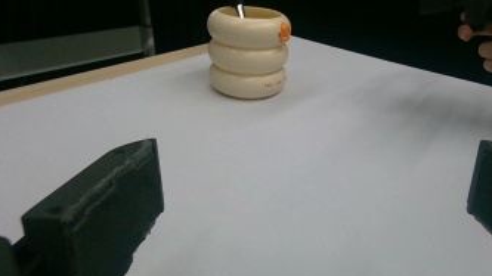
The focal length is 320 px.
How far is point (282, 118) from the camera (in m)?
0.371
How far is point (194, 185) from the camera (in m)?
0.261
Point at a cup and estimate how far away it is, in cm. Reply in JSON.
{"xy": [248, 50], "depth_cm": 37.2}
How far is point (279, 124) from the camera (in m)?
0.359
